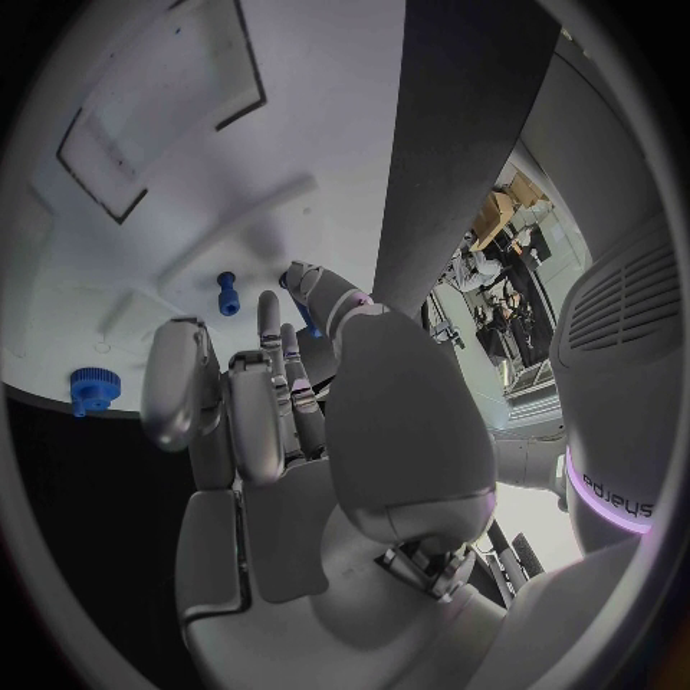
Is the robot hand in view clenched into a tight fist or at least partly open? The robot hand is at least partly open.
Which of the blue peg at [226, 293] and point [479, 384] is the camera farther from? Use a full sentence. Between point [479, 384] and the blue peg at [226, 293], the one that lies farther from the camera is point [479, 384].
Could you estimate how far point [385, 196] is from the camera (feet)? Use a full sentence. In this image, the depth of point [385, 196] is roughly 0.4 feet.
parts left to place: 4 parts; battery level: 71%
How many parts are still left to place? There are 4 parts left to place.
Camera distance of point [489, 401] (feet)? Use a full sentence. The estimated depth of point [489, 401] from the camera is 8.4 feet.
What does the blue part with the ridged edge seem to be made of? Blue plastic
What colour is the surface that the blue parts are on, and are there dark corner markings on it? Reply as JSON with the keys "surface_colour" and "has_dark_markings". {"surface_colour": "white", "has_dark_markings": true}
